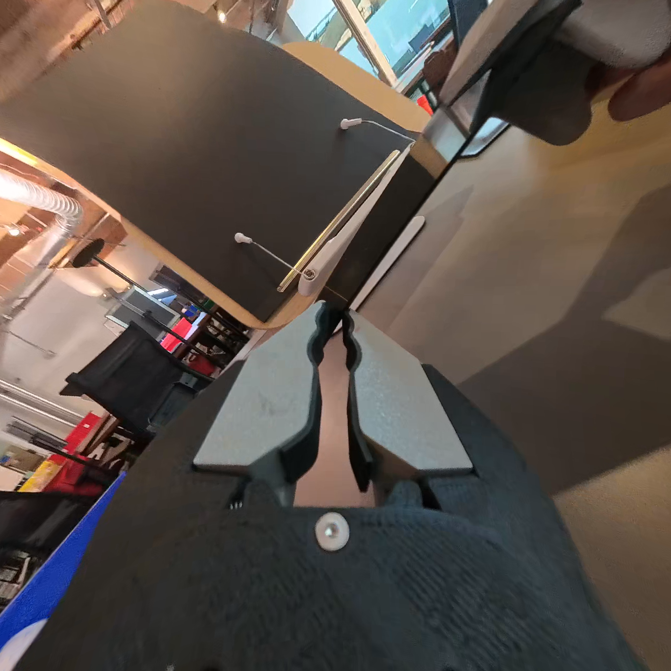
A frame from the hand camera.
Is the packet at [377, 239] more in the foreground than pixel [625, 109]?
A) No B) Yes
B

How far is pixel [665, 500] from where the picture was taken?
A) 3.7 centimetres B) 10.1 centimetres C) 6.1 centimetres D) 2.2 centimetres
B

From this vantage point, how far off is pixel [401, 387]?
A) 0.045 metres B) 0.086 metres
B

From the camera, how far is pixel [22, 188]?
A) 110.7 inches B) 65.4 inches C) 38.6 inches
A

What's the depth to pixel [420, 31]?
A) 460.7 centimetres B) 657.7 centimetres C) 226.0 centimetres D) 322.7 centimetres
A

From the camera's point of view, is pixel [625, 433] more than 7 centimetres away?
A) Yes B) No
A

